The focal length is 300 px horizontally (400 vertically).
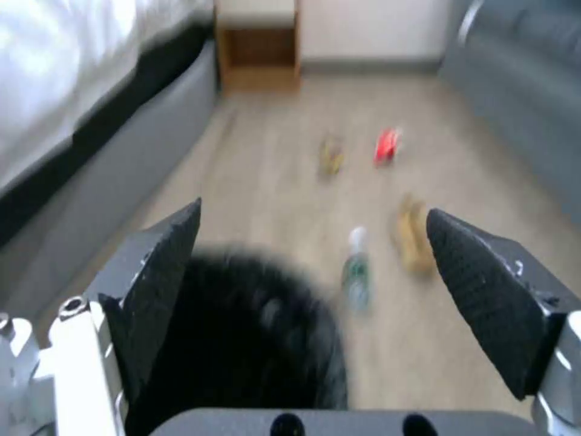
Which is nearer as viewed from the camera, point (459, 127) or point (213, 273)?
point (213, 273)

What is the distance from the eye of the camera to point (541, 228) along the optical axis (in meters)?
0.82

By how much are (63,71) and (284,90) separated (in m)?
1.12

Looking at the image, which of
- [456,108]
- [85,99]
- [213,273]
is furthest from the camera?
[456,108]

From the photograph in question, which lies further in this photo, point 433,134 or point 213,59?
point 213,59

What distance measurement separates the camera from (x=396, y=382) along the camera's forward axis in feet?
1.75

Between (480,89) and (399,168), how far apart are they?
0.54 meters

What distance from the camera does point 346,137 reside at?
3.902 feet

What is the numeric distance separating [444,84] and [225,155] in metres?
1.25

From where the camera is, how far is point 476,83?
1.26 m

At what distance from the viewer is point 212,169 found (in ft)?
3.37

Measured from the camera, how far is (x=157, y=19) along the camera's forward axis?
0.88 m

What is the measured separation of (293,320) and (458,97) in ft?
4.89

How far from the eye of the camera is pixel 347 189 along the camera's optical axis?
3.113 ft

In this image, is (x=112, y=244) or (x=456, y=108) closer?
(x=112, y=244)

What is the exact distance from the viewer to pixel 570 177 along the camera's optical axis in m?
0.80

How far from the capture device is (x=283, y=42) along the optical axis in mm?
1615

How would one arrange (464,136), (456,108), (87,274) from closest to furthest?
1. (87,274)
2. (464,136)
3. (456,108)

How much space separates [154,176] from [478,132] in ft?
4.10

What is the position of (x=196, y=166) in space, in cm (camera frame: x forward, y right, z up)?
(104.4, -33.1, 13.7)

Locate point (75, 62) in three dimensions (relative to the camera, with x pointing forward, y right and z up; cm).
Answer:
(54.5, -40.4, 22.0)

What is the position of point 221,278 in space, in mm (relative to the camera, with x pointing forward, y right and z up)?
(357, -83, -56)

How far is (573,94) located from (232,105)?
1.23 meters
